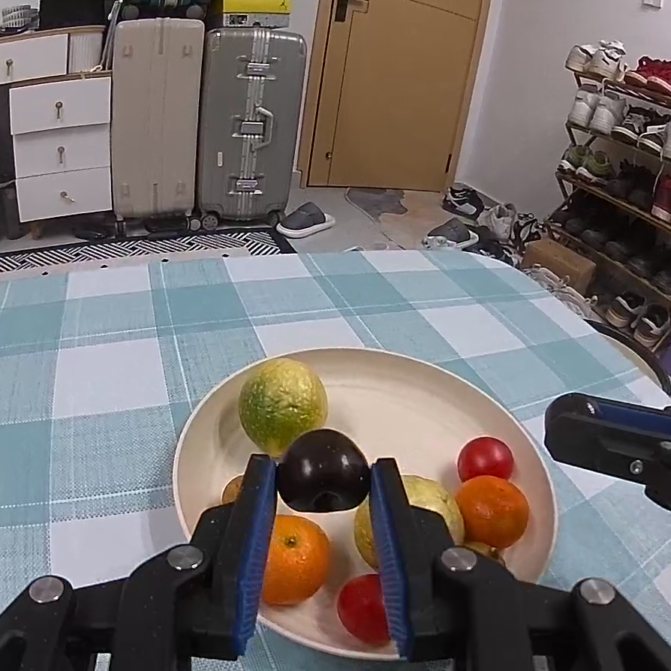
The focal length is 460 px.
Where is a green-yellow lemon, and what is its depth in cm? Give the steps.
Pixel: (283, 406)
Opposite edges: (242, 428), (317, 376)
Apparent size = √((317 - 242)² + (428 - 376)²) = 91 px
Real size ≈ 5.0 cm
Distance from the camera = focal length · real size / apparent size = 460 · 5.0 / 91 = 25.3 cm
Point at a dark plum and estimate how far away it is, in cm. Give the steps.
Pixel: (324, 485)
Opposite edges: (323, 428), (323, 513)
Apparent size = 513 - 428 = 85 px
Real size ≈ 2.4 cm
Distance from the camera = focal length · real size / apparent size = 460 · 2.4 / 85 = 13.0 cm
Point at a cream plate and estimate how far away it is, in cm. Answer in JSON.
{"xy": [410, 368], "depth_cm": 31.3}
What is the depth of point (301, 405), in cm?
24.0
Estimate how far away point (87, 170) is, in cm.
136.2
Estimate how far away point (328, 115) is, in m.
2.016
